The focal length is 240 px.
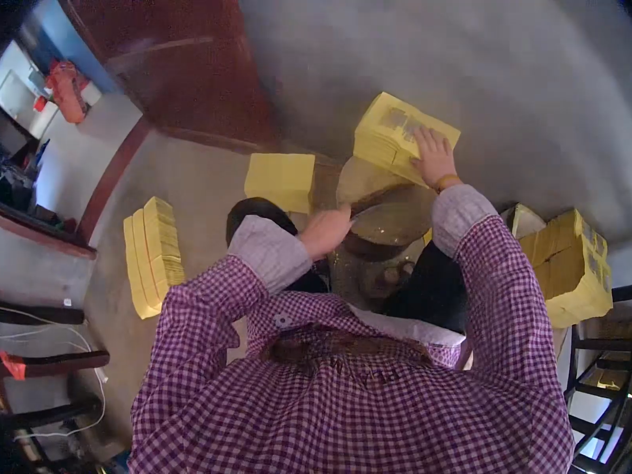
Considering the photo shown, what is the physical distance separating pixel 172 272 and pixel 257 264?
63.5 cm

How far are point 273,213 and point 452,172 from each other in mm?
372

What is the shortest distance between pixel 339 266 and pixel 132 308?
2.847 feet

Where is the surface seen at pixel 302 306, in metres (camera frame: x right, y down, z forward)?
(-0.025, 0.129, 0.443)

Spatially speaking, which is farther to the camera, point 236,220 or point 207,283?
point 236,220

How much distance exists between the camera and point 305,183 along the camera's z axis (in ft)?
2.486

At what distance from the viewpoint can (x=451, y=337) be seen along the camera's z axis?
0.372 meters

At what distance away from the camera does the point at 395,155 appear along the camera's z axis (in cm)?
51.5

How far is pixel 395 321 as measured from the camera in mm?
413

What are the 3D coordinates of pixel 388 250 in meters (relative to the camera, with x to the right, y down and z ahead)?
(0.247, 0.048, 0.813)

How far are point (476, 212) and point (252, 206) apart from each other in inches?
15.63

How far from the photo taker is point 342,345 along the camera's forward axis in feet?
1.174

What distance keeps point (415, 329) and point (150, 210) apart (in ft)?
3.259

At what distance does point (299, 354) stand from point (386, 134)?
46.0cm

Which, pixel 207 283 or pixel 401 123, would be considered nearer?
pixel 207 283

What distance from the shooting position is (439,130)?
47.0 cm

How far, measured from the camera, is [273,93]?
714 millimetres

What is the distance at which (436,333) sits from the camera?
0.378 m

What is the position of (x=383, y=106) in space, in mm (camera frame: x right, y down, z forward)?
(152, -301, 489)

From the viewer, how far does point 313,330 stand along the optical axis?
0.405 meters
